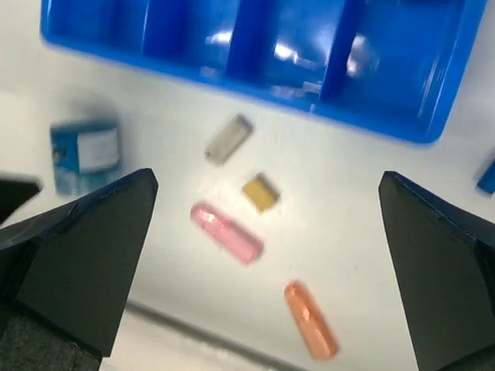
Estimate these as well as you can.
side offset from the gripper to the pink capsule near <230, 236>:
left: 4.8 cm
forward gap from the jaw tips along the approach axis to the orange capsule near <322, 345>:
0.8 cm
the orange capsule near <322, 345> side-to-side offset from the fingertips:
right: 4.9 cm
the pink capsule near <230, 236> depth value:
41.3 cm
